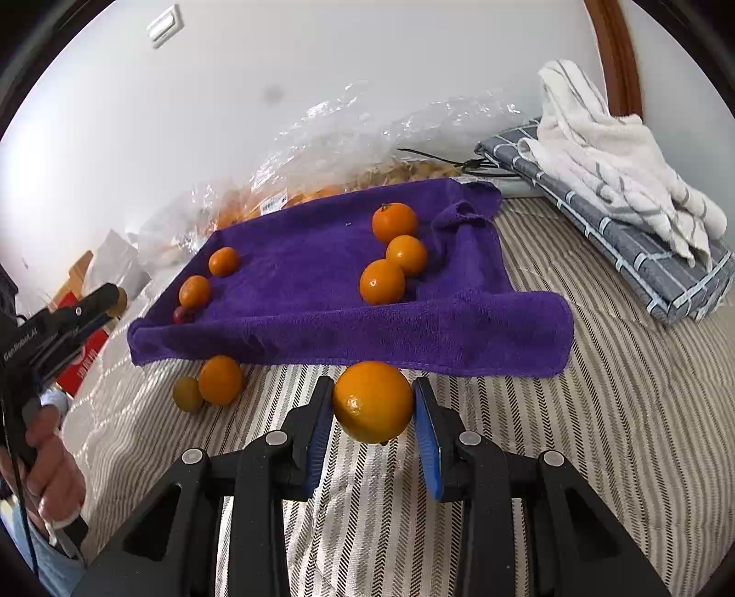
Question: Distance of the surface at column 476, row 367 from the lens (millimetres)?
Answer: 147

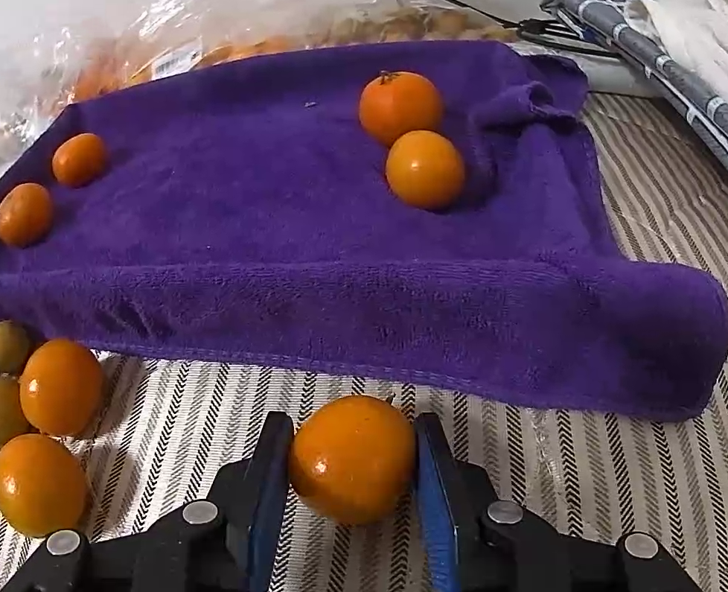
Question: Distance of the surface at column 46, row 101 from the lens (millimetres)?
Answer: 322

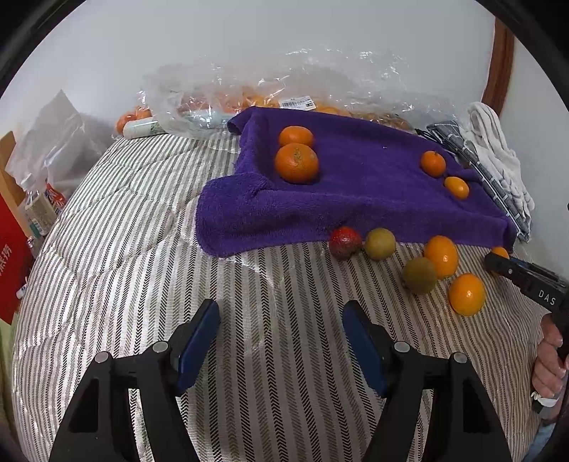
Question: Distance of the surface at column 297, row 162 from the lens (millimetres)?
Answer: 178

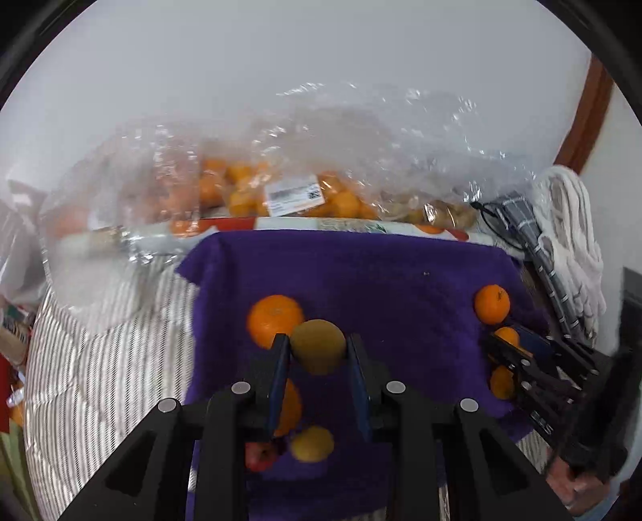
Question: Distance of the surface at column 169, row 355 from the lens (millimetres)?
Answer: 162

